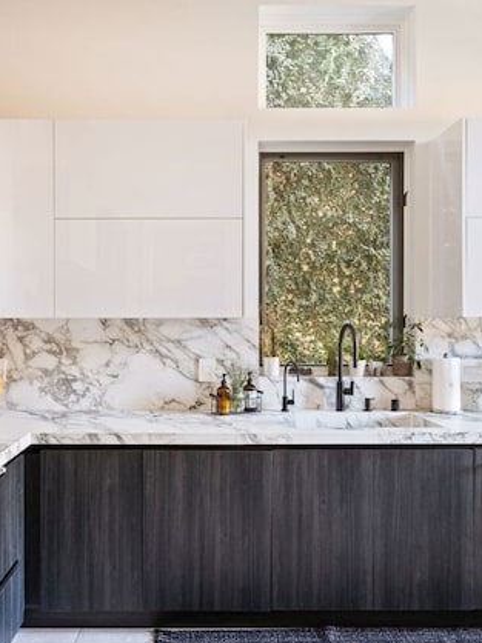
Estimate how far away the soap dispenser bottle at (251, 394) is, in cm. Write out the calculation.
Edges: (250, 372), (251, 412)
True span: about 19.8 cm
Span in the image = sqrt((251 - 250)^2 + (412 - 372)^2) = 40 px
Focal length: about 650 px
Distance = focal length * true span / span in the image = 650 * 19.8 / 40 = 321.8 cm
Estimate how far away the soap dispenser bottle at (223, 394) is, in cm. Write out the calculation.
Edges: (222, 373), (224, 415)
True span: about 20.1 cm
Span in the image = sqrt((224 - 222)^2 + (415 - 373)^2) = 42 px
Distance = focal length * true span / span in the image = 650 * 20.1 / 42 = 311.1 cm
